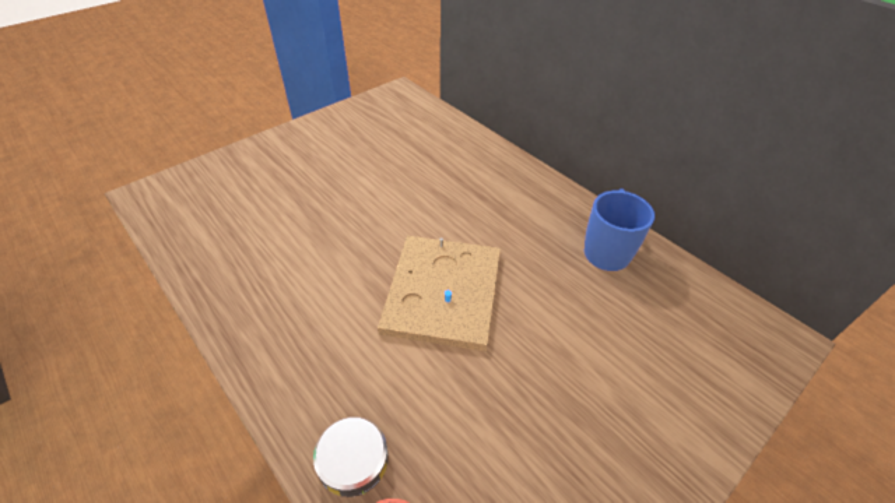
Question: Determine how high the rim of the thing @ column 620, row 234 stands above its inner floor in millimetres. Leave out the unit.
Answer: 100

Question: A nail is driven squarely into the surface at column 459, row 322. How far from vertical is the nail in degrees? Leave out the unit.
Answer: 0

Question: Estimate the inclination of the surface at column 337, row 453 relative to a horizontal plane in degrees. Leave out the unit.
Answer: 0

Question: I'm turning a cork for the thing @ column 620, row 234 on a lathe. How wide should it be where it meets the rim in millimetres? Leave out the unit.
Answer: 84

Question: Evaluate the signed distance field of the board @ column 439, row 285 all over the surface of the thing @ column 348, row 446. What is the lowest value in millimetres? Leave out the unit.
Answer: 139

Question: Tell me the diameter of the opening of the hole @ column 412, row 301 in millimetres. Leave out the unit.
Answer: 31

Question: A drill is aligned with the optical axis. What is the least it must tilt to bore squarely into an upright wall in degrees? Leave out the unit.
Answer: 47

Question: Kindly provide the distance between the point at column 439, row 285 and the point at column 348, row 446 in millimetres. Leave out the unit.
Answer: 277

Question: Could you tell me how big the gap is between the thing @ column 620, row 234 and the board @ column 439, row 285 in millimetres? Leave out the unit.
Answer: 143

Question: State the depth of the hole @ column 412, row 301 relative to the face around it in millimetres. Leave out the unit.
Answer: 5

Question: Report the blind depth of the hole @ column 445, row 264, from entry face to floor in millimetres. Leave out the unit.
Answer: 4

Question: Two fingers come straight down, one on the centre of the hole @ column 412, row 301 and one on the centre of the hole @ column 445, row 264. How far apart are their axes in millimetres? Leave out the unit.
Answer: 90

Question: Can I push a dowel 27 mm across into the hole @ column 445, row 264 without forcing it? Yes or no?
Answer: Yes.

